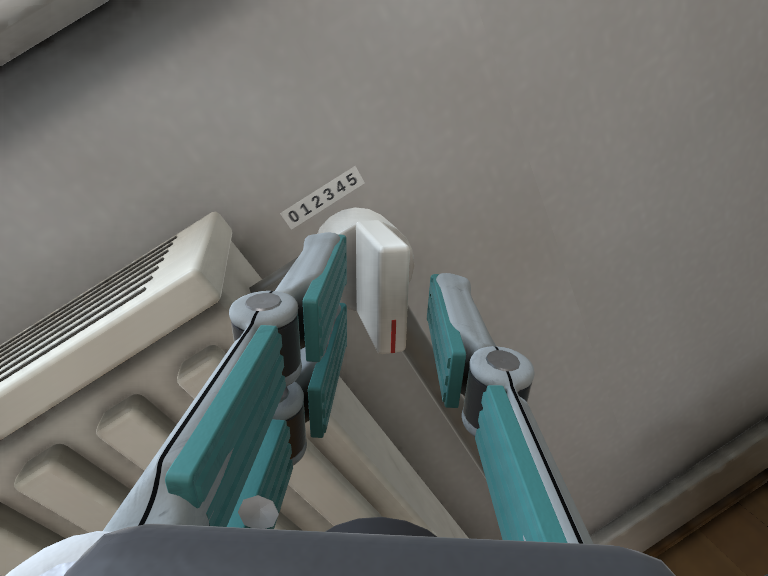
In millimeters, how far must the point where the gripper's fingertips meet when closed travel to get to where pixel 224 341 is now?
80

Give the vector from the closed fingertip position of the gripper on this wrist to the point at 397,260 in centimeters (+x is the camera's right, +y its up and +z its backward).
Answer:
(0.4, 2.0, -0.8)

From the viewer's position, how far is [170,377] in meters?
0.173

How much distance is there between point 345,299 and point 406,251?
50 mm

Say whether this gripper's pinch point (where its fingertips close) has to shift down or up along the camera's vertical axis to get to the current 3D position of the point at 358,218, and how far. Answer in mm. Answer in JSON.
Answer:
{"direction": "up", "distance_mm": 40}

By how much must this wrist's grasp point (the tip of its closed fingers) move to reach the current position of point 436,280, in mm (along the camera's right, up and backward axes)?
(17, 13, -7)

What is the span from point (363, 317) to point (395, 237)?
0.131 feet

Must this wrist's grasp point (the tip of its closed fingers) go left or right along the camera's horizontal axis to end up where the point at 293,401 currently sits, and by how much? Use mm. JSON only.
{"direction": "left", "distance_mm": 23}

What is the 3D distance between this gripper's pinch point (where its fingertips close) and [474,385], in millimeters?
43

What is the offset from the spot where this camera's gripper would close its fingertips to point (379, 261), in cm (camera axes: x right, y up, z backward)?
(-0.2, 1.9, -0.7)

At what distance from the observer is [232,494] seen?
6.5 cm

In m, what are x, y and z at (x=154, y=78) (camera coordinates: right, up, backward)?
(-0.127, 0.116, -0.229)

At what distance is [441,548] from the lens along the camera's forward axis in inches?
0.82

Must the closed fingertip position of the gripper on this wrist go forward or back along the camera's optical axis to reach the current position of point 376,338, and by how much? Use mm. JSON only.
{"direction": "forward", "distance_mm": 20}

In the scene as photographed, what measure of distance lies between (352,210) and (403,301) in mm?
62

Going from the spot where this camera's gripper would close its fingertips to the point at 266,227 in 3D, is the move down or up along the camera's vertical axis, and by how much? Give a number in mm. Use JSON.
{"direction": "up", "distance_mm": 51}

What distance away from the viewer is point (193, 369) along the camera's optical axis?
16.3cm

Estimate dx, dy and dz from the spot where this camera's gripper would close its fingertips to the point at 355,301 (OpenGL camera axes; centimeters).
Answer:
(-1.3, 0.4, -5.0)

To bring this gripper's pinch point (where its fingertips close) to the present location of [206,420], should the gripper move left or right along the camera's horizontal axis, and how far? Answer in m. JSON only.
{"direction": "left", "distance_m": 0.027}

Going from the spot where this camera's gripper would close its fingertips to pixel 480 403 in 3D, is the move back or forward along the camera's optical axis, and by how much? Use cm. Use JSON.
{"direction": "back", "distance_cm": 3.6}
